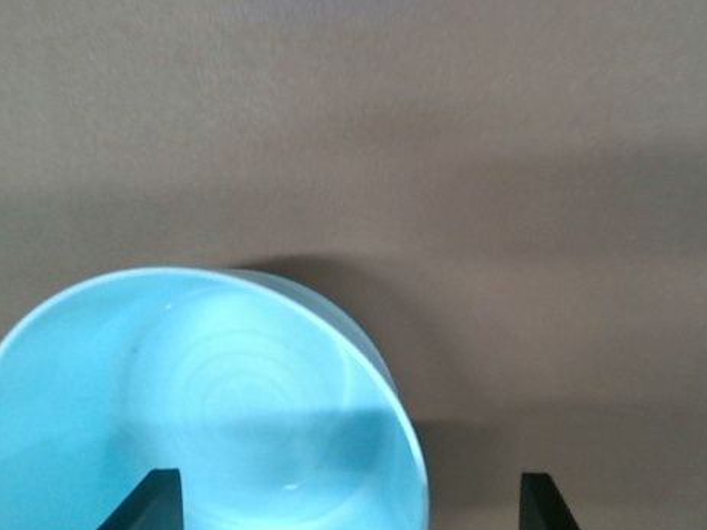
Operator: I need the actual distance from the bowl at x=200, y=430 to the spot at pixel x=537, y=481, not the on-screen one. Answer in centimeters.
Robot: 10.8 cm
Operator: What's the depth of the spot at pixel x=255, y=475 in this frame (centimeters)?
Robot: 19.3 cm
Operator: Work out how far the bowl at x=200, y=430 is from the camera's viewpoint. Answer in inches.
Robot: 7.6 in
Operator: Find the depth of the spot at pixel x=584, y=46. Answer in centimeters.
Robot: 15.3 cm
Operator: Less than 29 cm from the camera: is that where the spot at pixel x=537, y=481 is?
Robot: yep
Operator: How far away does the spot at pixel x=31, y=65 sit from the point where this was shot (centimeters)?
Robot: 17.6 cm
